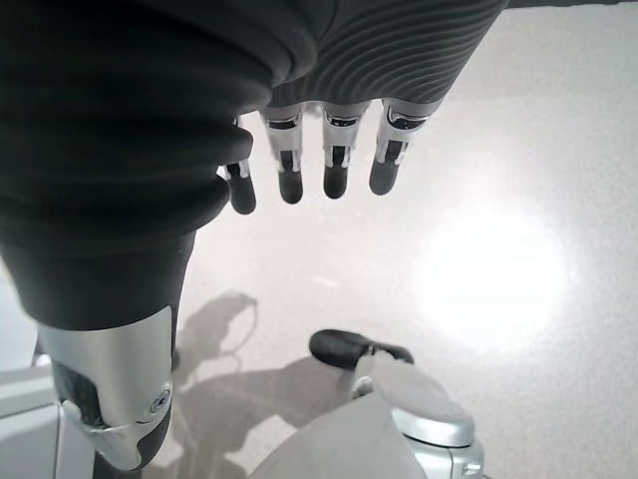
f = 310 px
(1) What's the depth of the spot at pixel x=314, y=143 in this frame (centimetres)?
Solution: 62.7
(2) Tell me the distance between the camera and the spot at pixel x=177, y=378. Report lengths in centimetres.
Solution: 65.3
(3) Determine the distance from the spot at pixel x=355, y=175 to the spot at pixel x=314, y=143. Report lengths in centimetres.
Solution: 11.1
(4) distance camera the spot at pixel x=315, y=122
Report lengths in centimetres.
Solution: 63.0
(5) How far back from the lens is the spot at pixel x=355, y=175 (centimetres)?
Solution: 60.0
